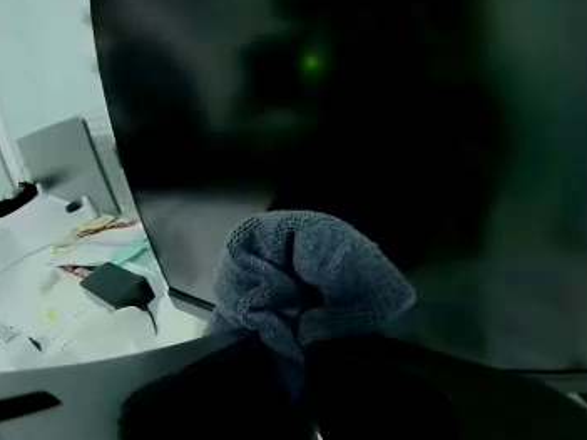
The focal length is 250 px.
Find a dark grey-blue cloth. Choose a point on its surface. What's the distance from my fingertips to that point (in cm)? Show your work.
Where the fingertips would meet: pixel (277, 318), depth ≈ 10.7 cm
Dark grey-blue cloth: pixel (300, 280), depth ≈ 9.5 cm
Forward = object depth - fingertip depth = 9.5 - 10.7 = -1.2 cm
Right of the fingertips ≈ 1.0 cm
Down from the fingertips ≈ -2.2 cm
Straight-line distance = √(forward² + right² + down²) = √((-1.2)² + 1.0² + (-2.2)²) = 2.7 cm
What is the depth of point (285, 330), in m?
0.088
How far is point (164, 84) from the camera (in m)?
0.101
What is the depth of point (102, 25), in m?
0.097
